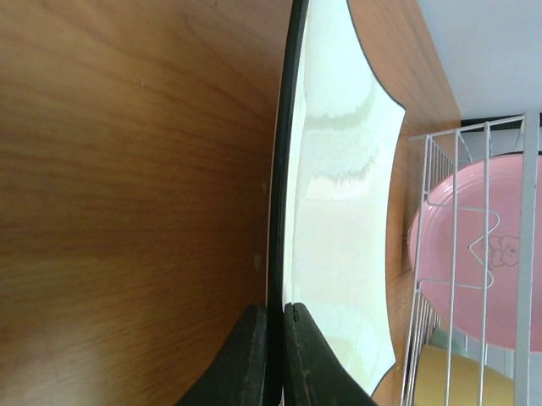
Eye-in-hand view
* **depth reading for the surface at (210, 361):** 131 millimeters
* **depth reading for the surface at (504, 147):** 875 millimeters
* **depth reading for the surface at (511, 390):** 371 millimeters
* **depth reading for the surface at (476, 363):** 396 millimeters
* **depth reading for the surface at (437, 304):** 360 millimeters
* **depth reading for the surface at (425, 36):** 458 millimeters
* **distance from camera to the surface at (472, 168):** 346 millimeters
